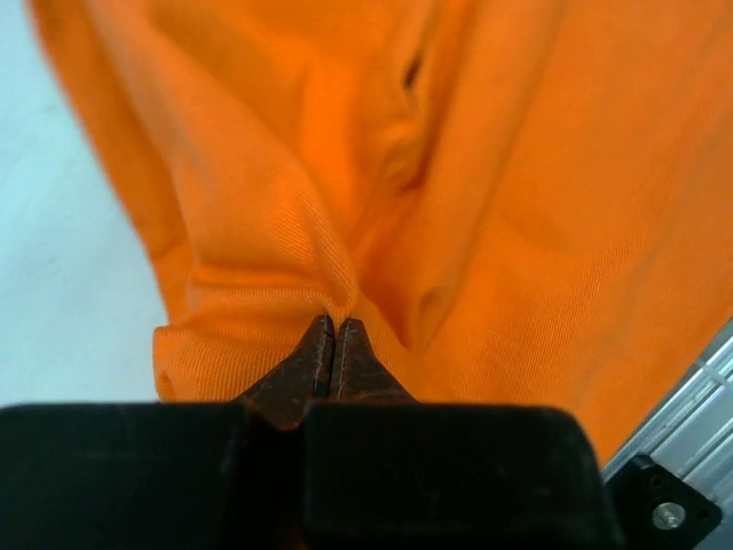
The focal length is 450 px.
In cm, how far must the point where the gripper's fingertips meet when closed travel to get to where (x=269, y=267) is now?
3.4

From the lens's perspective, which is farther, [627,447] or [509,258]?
[627,447]

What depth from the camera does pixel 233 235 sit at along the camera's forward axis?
0.519 ft

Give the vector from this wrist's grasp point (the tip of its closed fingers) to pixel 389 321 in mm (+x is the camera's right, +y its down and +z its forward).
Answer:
(20, 3, 59)

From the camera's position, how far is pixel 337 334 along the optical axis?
127 millimetres

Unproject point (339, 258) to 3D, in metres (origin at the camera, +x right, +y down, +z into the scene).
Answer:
(-0.006, -0.007, 0.159)

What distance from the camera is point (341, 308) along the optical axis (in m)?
0.153

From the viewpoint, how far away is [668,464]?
27.7cm

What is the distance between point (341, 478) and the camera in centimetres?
3.2

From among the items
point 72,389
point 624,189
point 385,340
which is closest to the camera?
point 385,340

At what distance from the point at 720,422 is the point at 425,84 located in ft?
0.874

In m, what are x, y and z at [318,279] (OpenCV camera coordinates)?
(-0.014, 0.000, 0.157)

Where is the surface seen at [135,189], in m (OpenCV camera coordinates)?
(-0.102, -0.041, 0.205)

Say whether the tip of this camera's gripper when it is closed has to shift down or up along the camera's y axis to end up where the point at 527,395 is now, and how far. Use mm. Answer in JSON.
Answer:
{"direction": "down", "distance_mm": 41}

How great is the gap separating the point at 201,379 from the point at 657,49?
9.39 inches

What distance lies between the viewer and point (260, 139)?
0.537 ft

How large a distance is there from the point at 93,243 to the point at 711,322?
0.334m

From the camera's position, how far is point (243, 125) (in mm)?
164

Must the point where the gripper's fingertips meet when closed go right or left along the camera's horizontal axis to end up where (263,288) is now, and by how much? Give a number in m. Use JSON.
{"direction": "left", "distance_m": 0.027}

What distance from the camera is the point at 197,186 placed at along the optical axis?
16.3cm

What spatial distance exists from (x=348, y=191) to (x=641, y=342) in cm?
17.6

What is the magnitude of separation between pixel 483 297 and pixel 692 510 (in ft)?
0.681

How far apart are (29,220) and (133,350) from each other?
0.087 metres

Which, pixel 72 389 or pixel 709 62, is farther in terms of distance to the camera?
pixel 72 389

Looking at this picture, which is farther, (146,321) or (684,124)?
(146,321)

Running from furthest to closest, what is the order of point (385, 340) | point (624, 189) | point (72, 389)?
point (72, 389)
point (624, 189)
point (385, 340)

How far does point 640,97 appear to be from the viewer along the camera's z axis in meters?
0.207
